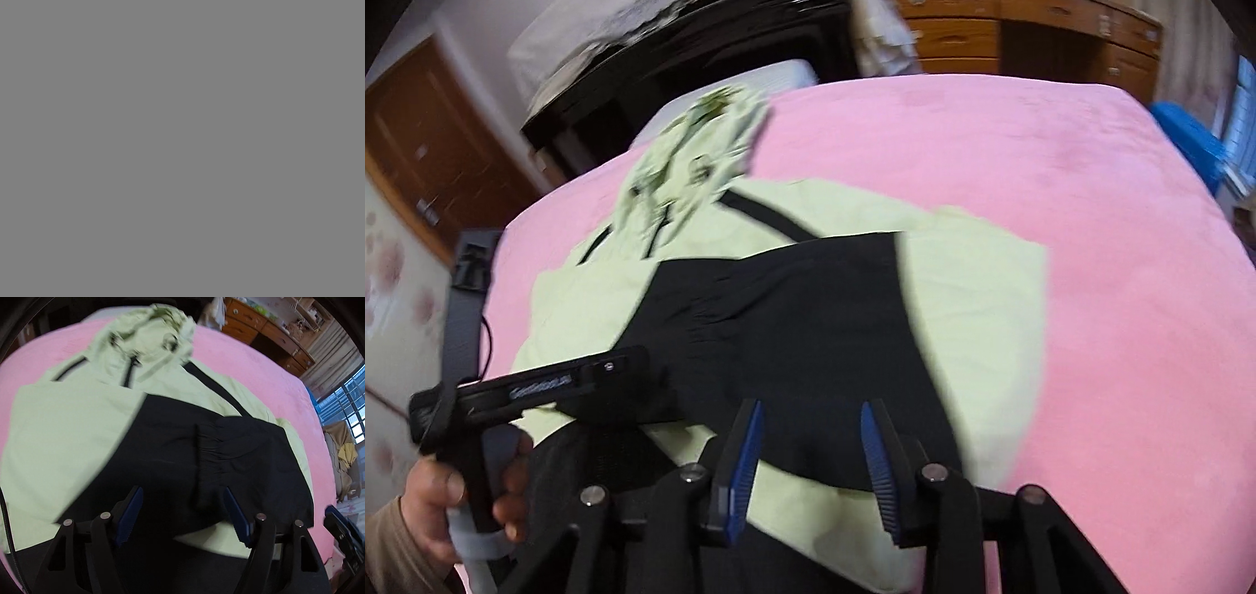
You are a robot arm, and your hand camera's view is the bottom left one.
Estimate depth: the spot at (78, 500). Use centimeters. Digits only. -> 10.4
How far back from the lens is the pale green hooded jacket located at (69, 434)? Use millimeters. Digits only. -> 122
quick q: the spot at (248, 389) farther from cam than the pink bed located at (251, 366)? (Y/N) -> N.
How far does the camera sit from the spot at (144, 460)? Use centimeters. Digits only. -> 13.5
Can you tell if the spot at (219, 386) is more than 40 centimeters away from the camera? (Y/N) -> N.
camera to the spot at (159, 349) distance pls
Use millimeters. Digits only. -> 183
